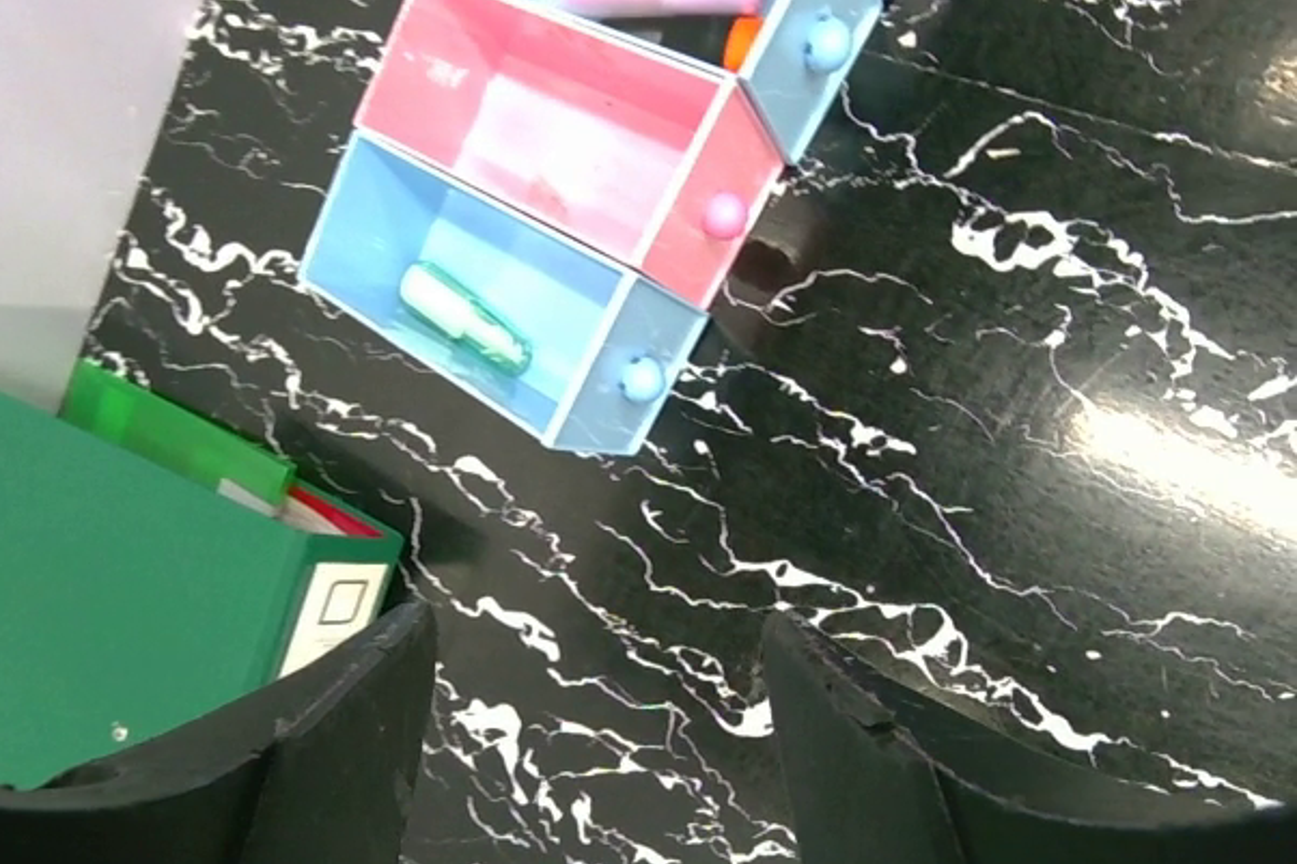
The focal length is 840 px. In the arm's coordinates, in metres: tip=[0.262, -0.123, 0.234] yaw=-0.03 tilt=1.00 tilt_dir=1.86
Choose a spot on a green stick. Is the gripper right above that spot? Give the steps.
Green stick: at (462, 319)
Where the gripper would land: (841, 600)
Gap right in the picture ≈ -0.180 m
Gap up in the picture ≈ 0.136 m
Picture right, in the arm's axes = (cos(yaw), sin(yaw)) = (cos(-0.03), sin(-0.03)) = (1.000, -0.030)
Picture up, in the arm's axes = (-sin(yaw), cos(yaw)) = (0.030, 1.000)
Move = gap right × picture right + gap up × picture up = -0.180 × (1.000, -0.030) + 0.136 × (0.030, 1.000) = (-0.176, 0.141) m
Target = tip + move = (0.262, -0.123) + (-0.176, 0.141) = (0.086, 0.018) m
Length of the move = √((-0.176)² + 0.141²) = 0.226 m
Lined up (within 0.02 m)? 0.226 ≥ 0.02, so no
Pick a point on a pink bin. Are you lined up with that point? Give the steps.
Pink bin: at (565, 136)
Where the gripper would land: (841, 600)
Gap right in the picture ≈ -0.129 m
Gap up in the picture ≈ 0.223 m
Picture right, in the arm's axes = (cos(yaw), sin(yaw)) = (cos(-0.03), sin(-0.03)) = (1.000, -0.030)
Picture up, in the arm's axes = (-sin(yaw), cos(yaw)) = (0.030, 1.000)
Move = gap right × picture right + gap up × picture up = -0.129 × (1.000, -0.030) + 0.223 × (0.030, 1.000) = (-0.122, 0.227) m
Target = tip + move = (0.262, -0.123) + (-0.122, 0.227) = (0.140, 0.104) m
Length of the move = √((-0.122)² + 0.227²) = 0.258 m
Lined up (within 0.02 m)? 0.258 ≥ 0.02, so no
